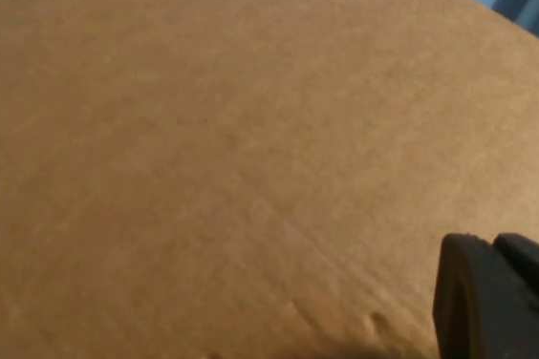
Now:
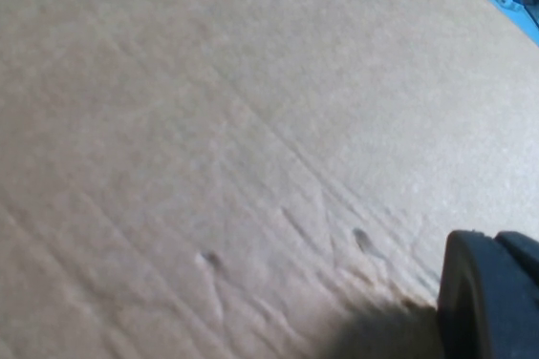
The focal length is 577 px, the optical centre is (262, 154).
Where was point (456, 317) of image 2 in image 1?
on the gripper
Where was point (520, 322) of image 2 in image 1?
on the gripper
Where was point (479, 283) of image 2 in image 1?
on the gripper
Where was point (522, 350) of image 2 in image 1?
on the gripper
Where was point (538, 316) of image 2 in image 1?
on the gripper
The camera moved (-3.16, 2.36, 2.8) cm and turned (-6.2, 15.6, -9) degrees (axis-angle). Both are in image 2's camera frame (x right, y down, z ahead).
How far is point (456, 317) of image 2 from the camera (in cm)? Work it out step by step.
In image 1: it moves with the camera, so can't triangulate
Depth by eye ≈ 10.3 cm
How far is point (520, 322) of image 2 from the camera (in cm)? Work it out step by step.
In image 1: it moves with the camera, so can't triangulate
Depth by eye ≈ 7.9 cm
